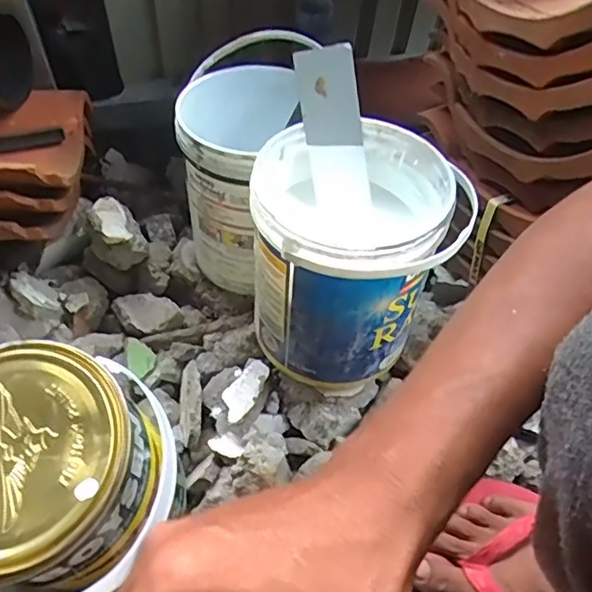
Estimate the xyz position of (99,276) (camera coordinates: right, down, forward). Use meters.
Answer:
(-0.257, -0.025, 0.756)

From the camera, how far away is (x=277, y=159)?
537 millimetres

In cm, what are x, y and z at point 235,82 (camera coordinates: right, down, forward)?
(-7.1, -24.8, 67.2)

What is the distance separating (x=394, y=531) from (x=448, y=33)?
526mm

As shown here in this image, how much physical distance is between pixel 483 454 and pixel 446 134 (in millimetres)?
497

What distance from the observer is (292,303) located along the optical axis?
50.5cm

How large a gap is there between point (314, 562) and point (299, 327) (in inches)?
13.42

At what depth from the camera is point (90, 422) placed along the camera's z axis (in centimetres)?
40.1

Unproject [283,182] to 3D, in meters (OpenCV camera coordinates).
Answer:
(-0.012, -0.109, 0.555)

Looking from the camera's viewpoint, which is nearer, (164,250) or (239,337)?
(239,337)

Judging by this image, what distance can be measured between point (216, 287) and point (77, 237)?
0.184 m

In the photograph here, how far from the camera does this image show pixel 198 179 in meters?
0.605

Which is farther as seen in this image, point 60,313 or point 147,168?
point 147,168

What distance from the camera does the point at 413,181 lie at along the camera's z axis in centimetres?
55.7

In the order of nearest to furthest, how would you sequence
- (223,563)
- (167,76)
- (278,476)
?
(223,563) < (278,476) < (167,76)

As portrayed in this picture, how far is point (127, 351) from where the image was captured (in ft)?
2.244

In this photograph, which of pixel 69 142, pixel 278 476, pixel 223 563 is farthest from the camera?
pixel 69 142

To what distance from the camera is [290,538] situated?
0.639 feet

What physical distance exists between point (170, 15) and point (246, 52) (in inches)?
9.38

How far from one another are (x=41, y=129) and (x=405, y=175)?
0.454m

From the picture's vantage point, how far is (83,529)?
370 millimetres

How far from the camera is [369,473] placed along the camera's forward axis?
22.0cm

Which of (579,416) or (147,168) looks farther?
(147,168)
